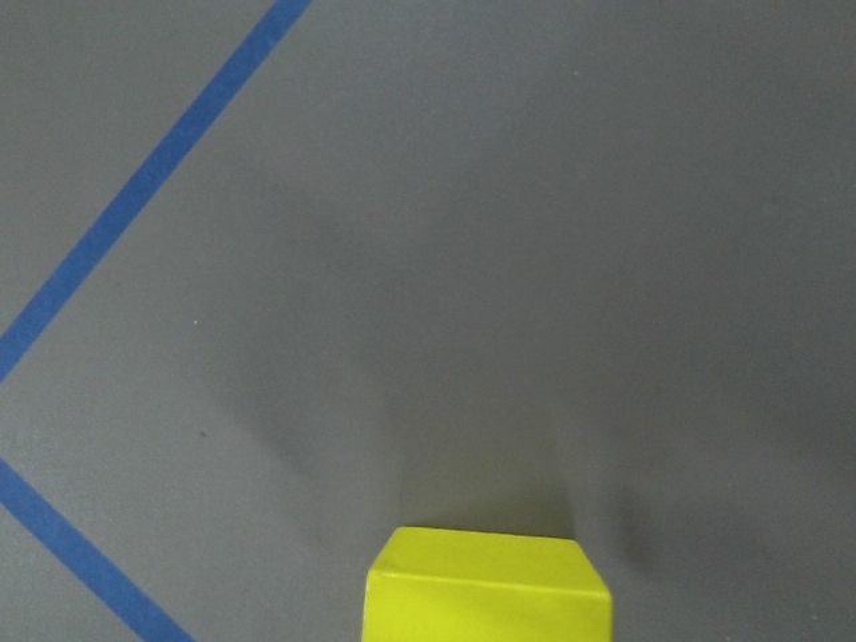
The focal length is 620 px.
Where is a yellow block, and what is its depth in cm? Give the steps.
Position in the image: (442, 585)
Edge pixels: (367, 584), (603, 584)
Span in the image = 603 - 367 = 236 px
Real span ~ 5.1 cm
Depth = focal length * real span / span in the image = 620 * 5.1 / 236 = 13.4 cm
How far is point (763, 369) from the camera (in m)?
0.18
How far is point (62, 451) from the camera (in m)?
0.19
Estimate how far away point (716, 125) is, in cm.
18.9
